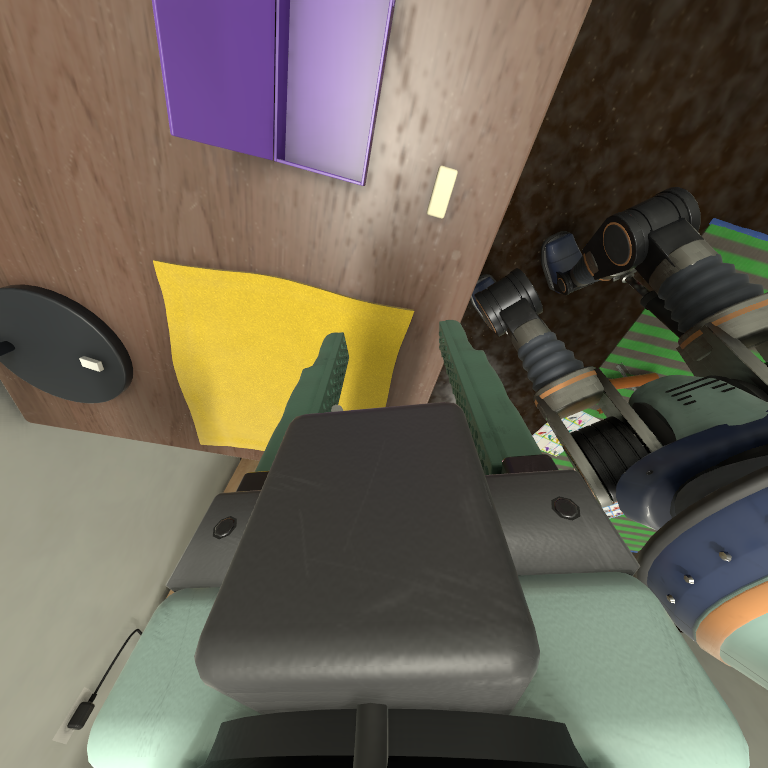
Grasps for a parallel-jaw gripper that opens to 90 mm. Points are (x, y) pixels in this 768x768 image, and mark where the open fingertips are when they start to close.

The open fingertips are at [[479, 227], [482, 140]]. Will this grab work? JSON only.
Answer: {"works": false, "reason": "misses"}

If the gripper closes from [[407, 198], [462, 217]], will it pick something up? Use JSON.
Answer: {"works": true}

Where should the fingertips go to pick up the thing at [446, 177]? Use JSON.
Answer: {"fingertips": [[418, 187], [461, 198]]}

